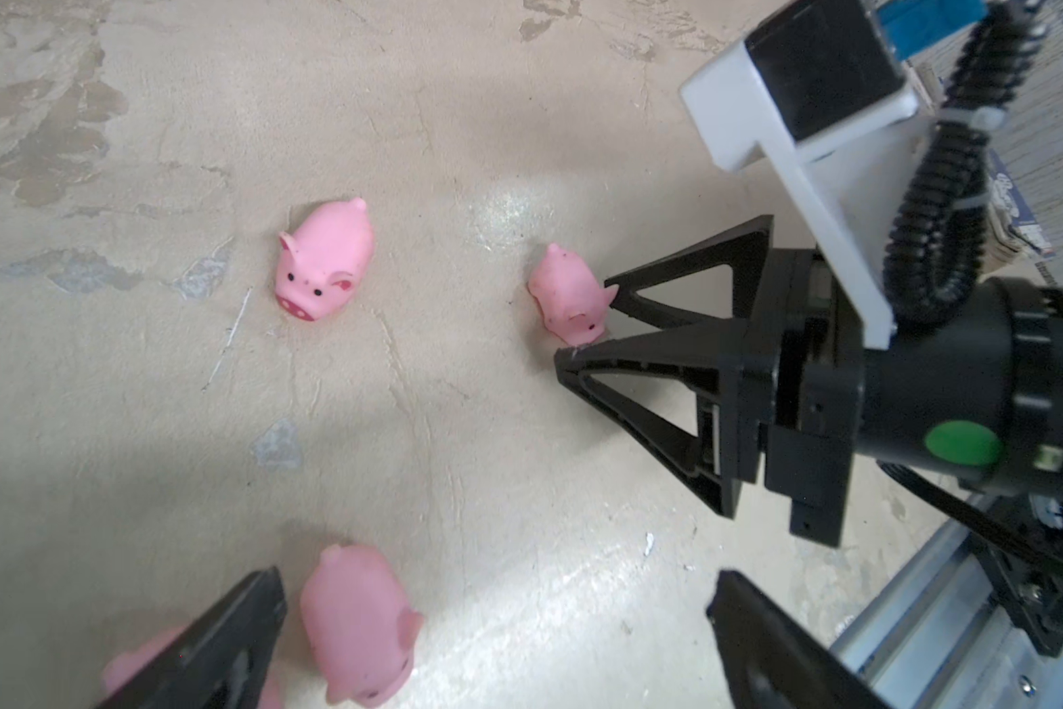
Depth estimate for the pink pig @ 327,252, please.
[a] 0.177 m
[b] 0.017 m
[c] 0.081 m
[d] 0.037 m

a

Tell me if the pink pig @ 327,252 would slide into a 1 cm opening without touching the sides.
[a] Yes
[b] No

b

